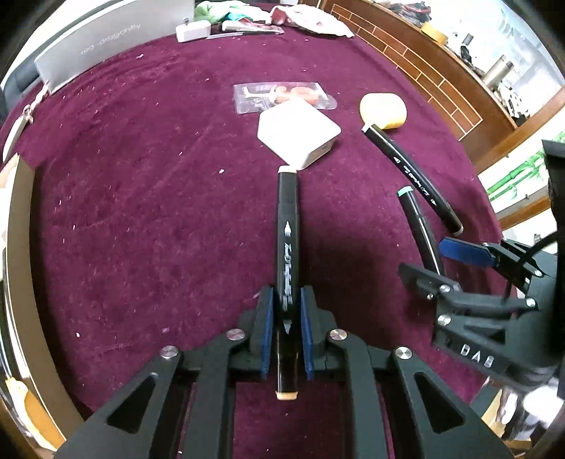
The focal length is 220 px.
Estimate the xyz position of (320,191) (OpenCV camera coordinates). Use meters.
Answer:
(0.027, -0.035, 0.155)

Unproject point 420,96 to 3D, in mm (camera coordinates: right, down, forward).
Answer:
(228, -237, 250)

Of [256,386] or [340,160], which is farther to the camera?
[340,160]

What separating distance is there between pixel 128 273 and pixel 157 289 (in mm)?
25

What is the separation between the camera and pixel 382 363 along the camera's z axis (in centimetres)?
6.4

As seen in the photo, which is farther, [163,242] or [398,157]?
[398,157]

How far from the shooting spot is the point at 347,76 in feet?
0.719

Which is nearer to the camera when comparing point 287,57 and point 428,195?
point 428,195

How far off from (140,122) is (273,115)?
12.6cm

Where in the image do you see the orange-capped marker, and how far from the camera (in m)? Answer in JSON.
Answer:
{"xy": [288, 226], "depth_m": 0.127}

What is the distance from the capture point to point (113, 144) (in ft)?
0.442

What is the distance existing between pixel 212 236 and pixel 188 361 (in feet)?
0.270

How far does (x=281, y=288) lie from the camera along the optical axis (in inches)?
4.49

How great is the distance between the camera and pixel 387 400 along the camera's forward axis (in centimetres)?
5.5

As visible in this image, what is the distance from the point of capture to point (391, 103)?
16.3cm

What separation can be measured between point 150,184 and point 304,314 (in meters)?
0.134

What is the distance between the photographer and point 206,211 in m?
0.135

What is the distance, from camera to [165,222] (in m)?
0.128
